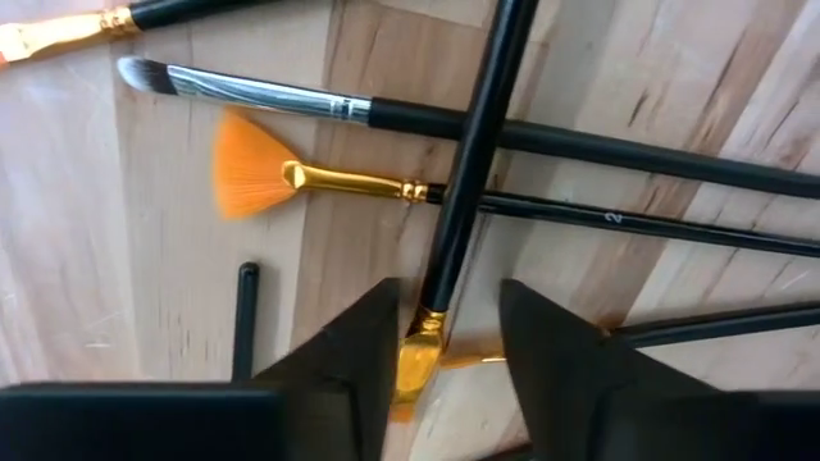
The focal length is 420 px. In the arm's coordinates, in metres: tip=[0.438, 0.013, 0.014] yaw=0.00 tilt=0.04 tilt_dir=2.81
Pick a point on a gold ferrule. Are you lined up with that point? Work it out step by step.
Gold ferrule: at (420, 352)
Spot straight below the gripper: (451, 306)
Error right in the picture ≈ -0.008 m
Error up in the picture ≈ -0.010 m
Picture right, in the arm's axes = (cos(yaw), sin(yaw)) = (cos(0.00), sin(0.00)) = (1.000, 0.000)
Picture up, in the arm's axes = (-sin(yaw), cos(yaw)) = (0.000, 1.000)
Move = error right × picture right + error up × picture up = -0.008 × (1.000, 0.000) + (-0.010) × (0.000, 1.000) = (-0.008, -0.010) m
Goal = tip + move = (0.438, 0.013) + (-0.008, -0.010) = (0.430, 0.003) m
Distance to move = √((-0.008)² + (-0.010)²) = 0.013 m
Lined up (within 0.02 m)? 0.013 < 0.02, so yes
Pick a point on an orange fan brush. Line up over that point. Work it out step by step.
Orange fan brush: at (256, 167)
Spot straight below the gripper: (451, 306)
Error right in the picture ≈ -0.045 m
Error up in the picture ≈ 0.038 m
Picture right, in the arm's axes = (cos(yaw), sin(yaw)) = (cos(0.00), sin(0.00)) = (1.000, 0.000)
Picture up, in the arm's axes = (-sin(yaw), cos(yaw)) = (0.000, 1.000)
Move = error right × picture right + error up × picture up = -0.045 × (1.000, 0.000) + 0.038 × (0.000, 1.000) = (-0.045, 0.038) m
Goal = tip + move = (0.438, 0.013) + (-0.045, 0.038) = (0.393, 0.051) m
Distance to move = √((-0.045)² + 0.038²) = 0.059 m
Lined up already (within 0.02 m)? 0.059 ≥ 0.02, so no
